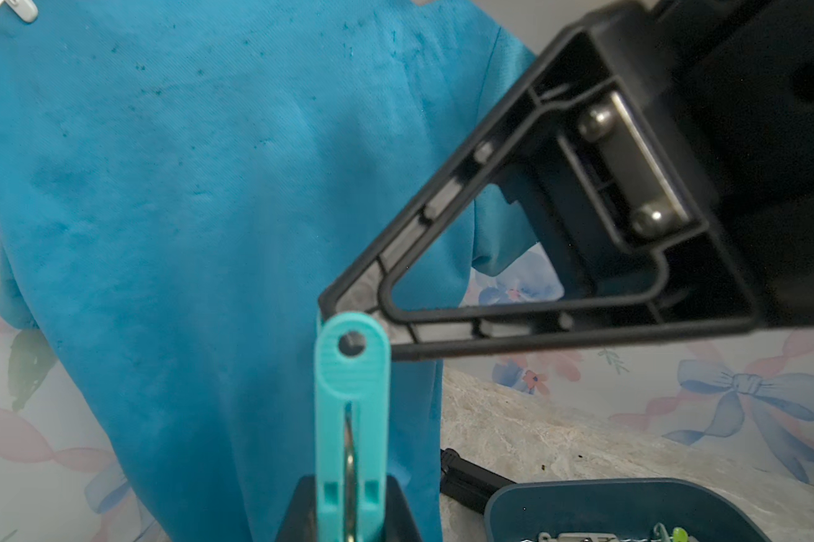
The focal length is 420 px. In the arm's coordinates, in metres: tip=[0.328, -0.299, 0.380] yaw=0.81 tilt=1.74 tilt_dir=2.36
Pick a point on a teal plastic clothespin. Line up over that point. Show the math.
Teal plastic clothespin: at (350, 340)
Spot straight below the gripper: (348, 491)
Offset right in the image ≈ 0.005 m
Offset up in the image ≈ -0.007 m (as if seen from straight overhead; perspective puts the point's pixel above the landing spot)
Image right, in the arm's axes = (cos(yaw), sin(yaw)) = (cos(0.81), sin(0.81)) = (0.689, 0.724)
Image up, in the arm's axes = (-sin(yaw), cos(yaw)) = (-0.724, 0.689)
Move = offset right × image right + offset up × image up = 0.005 × (0.689, 0.724) + (-0.007) × (-0.724, 0.689) = (0.009, -0.001) m
New position = tip + move = (0.328, -0.299) + (0.009, -0.001) = (0.337, -0.300) m
Distance to move = √(0.009² + (-0.001)²) = 0.009 m
Already lined up (within 0.02 m)? 0.009 < 0.02, so yes
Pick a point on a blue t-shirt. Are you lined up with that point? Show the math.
Blue t-shirt: at (226, 102)
Spot straight below the gripper: (348, 491)
Offset right in the image ≈ -0.073 m
Offset up in the image ≈ 0.225 m
Image right, in the arm's axes = (cos(yaw), sin(yaw)) = (cos(0.81), sin(0.81)) = (0.689, 0.724)
Image up, in the arm's axes = (-sin(yaw), cos(yaw)) = (-0.724, 0.689)
Move = offset right × image right + offset up × image up = -0.073 × (0.689, 0.724) + 0.225 × (-0.724, 0.689) = (-0.213, 0.102) m
New position = tip + move = (0.328, -0.299) + (-0.213, 0.102) = (0.115, -0.197) m
Distance to move = √((-0.213)² + 0.102²) = 0.236 m
Lined up (within 0.02 m)? 0.236 ≥ 0.02, so no
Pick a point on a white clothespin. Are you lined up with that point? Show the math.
White clothespin: at (19, 2)
Spot straight below the gripper: (348, 491)
Offset right in the image ≈ -0.210 m
Offset up in the image ≈ 0.249 m
Image right, in the arm's axes = (cos(yaw), sin(yaw)) = (cos(0.81), sin(0.81)) = (0.689, 0.724)
Image up, in the arm's axes = (-sin(yaw), cos(yaw)) = (-0.724, 0.689)
Move = offset right × image right + offset up × image up = -0.210 × (0.689, 0.724) + 0.249 × (-0.724, 0.689) = (-0.325, 0.020) m
New position = tip + move = (0.328, -0.299) + (-0.325, 0.020) = (0.003, -0.279) m
Distance to move = √((-0.325)² + 0.020²) = 0.326 m
Lined up (within 0.02 m)? 0.326 ≥ 0.02, so no
